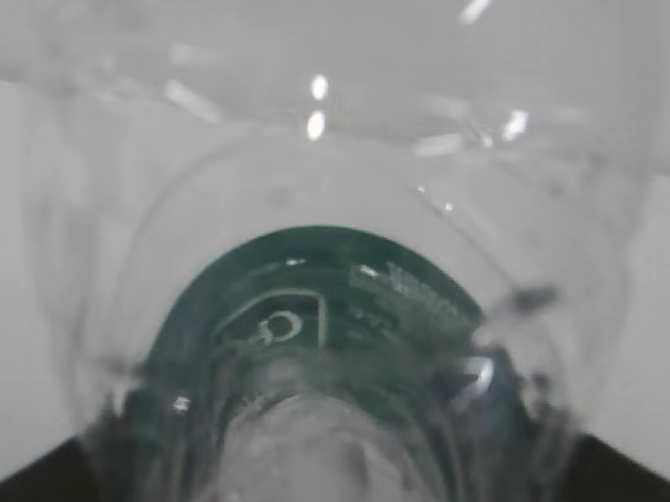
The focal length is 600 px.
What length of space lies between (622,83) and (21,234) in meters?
0.345

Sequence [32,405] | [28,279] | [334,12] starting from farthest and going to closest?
[334,12], [28,279], [32,405]

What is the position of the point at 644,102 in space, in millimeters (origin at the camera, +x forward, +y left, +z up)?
(374, -191, 92)

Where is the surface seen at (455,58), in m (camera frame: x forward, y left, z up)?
(0.362, -0.073, 0.117)

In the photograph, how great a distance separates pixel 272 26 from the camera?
14.03 inches

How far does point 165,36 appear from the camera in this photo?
1.207 ft

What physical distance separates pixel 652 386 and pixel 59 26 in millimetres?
378

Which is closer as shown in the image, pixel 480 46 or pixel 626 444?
pixel 626 444

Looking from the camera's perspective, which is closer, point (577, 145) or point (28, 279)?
point (28, 279)

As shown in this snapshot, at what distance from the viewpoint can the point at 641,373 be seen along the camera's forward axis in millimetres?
248

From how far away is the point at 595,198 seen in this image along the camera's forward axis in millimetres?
356

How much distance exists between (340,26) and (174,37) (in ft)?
0.340

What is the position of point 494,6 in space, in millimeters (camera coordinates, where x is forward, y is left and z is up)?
(342, -91, 140)

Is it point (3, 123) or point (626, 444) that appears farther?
point (3, 123)

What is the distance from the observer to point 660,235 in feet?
1.080

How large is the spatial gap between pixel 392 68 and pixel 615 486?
0.328 metres

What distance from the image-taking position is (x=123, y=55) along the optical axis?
0.375m

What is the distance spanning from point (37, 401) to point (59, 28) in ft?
0.856

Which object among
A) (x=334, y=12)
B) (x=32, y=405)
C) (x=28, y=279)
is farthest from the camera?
(x=334, y=12)

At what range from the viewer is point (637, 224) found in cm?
33.7

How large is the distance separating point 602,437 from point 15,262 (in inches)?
9.78

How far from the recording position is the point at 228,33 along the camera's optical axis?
0.363 m

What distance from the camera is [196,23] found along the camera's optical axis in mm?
362
